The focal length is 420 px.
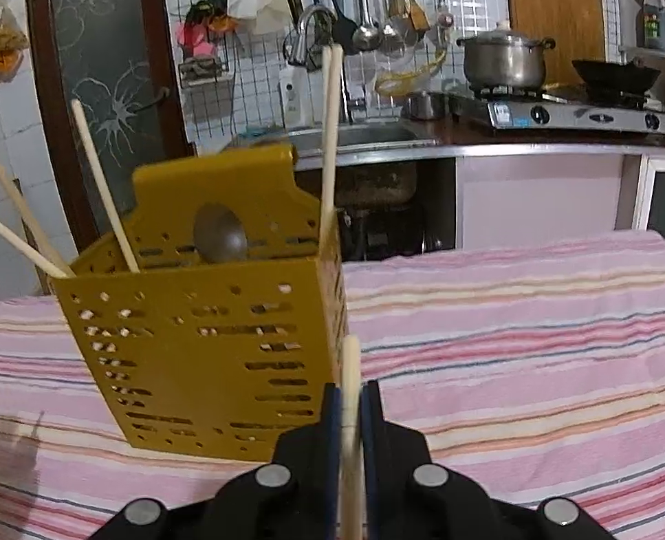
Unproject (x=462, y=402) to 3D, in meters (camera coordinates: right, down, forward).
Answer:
(0.081, 0.082, 0.248)

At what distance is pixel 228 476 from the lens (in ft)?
0.722

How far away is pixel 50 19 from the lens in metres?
1.168

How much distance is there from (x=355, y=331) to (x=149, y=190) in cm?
18.3

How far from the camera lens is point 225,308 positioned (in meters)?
0.188

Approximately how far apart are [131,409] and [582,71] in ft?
4.821

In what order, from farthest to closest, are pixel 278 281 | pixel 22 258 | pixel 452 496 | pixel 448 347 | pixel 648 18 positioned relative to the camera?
1. pixel 22 258
2. pixel 648 18
3. pixel 448 347
4. pixel 278 281
5. pixel 452 496

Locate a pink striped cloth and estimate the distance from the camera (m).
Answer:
(588,382), 0.240 m

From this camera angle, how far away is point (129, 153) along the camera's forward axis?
146.3 centimetres

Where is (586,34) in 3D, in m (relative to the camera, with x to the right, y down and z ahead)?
(0.966, -0.922, 1.235)

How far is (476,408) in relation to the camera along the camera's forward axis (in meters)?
0.241

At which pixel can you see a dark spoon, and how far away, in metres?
(220, 234), 0.234 metres

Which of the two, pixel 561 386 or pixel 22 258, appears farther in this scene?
pixel 22 258

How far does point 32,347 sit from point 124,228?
0.742 feet

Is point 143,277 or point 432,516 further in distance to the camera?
point 143,277

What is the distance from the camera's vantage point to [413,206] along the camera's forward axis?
1.237 metres

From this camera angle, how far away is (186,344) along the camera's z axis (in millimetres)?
197

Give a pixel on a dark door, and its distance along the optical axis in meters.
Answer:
(100, 59), 1.281 meters

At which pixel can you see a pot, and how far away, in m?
(505, 59), 0.975 m

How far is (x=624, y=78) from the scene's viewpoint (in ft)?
3.175

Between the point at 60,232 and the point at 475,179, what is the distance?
5.411ft
